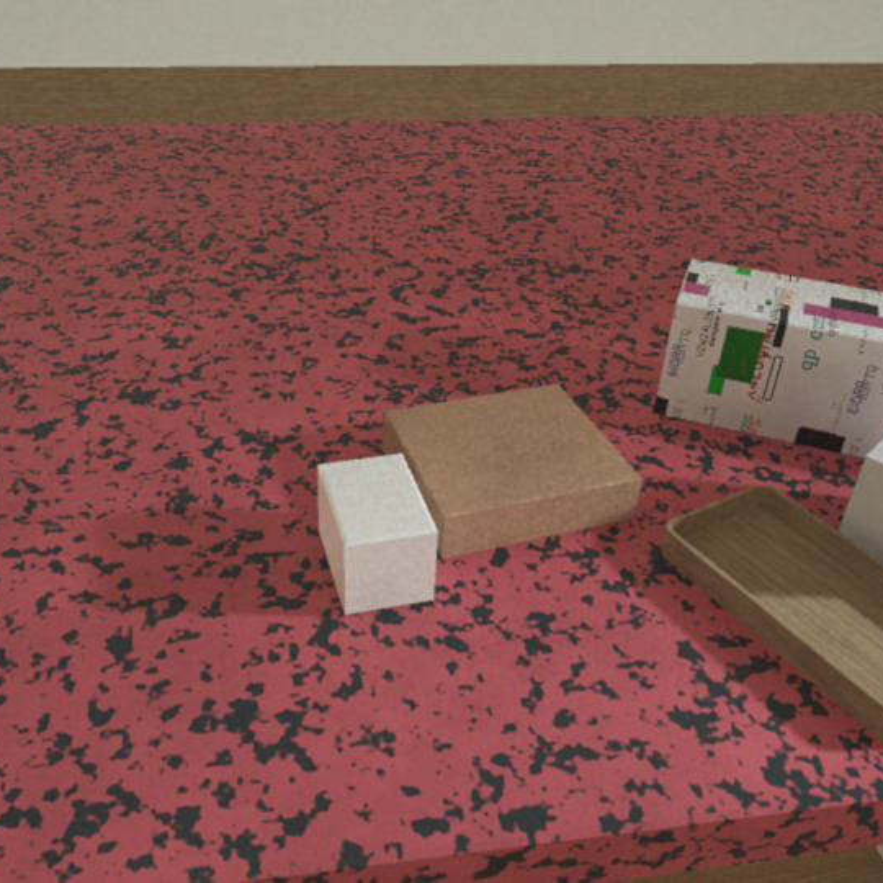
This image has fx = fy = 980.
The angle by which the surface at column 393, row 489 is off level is 0 deg.
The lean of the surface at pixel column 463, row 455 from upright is 90 deg.
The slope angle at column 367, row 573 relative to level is 90 deg.
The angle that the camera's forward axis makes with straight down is 55 deg.
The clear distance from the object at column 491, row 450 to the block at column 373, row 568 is 0.8 centimetres.
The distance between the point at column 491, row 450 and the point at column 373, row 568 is 9.0 centimetres.
